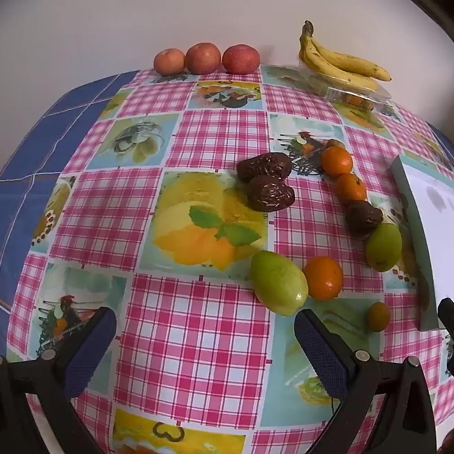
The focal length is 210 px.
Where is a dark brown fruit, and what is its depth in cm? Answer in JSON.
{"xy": [268, 194], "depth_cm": 17.8}
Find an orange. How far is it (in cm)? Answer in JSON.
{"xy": [322, 271], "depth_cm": 14.6}
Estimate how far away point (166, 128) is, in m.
0.27
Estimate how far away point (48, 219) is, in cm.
23.1
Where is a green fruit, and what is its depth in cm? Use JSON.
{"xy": [280, 283], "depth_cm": 14.1}
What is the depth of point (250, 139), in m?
0.24
